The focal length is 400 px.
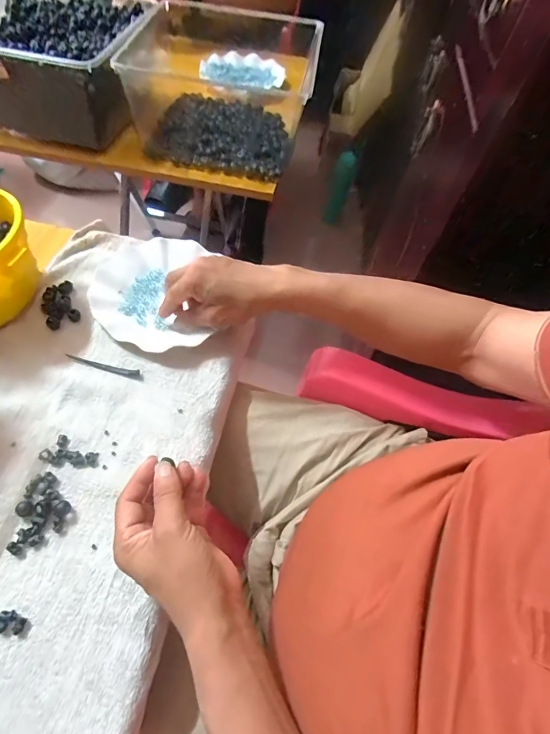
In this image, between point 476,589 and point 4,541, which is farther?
point 4,541

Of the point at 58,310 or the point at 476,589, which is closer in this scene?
the point at 476,589

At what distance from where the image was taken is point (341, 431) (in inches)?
18.80

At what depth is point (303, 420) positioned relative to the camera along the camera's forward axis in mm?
492

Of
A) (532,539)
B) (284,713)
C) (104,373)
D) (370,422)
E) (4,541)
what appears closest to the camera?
(532,539)

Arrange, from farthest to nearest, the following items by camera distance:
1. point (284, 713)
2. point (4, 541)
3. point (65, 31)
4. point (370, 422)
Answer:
point (65, 31) > point (370, 422) > point (4, 541) > point (284, 713)

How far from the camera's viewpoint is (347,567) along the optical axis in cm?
29.2

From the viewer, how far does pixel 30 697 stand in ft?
0.892

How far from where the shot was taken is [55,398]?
412mm

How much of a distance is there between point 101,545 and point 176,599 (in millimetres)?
115

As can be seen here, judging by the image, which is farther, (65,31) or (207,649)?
(65,31)

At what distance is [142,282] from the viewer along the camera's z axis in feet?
1.694

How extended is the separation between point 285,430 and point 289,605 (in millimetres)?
200

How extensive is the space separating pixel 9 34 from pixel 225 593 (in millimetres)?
986

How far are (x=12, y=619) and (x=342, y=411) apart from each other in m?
0.396

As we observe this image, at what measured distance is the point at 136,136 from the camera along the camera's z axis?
688 millimetres

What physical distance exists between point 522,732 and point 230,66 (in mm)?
1135

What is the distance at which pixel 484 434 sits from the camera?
19.36 inches

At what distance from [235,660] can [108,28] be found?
0.979 meters

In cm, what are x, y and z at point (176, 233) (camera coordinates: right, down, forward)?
(-35.6, -46.0, 140.1)

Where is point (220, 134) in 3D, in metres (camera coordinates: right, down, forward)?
(-0.110, -0.431, 0.768)

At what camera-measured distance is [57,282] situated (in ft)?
1.653

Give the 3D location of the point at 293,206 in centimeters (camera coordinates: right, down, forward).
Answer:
(3.4, -35.7, 93.8)
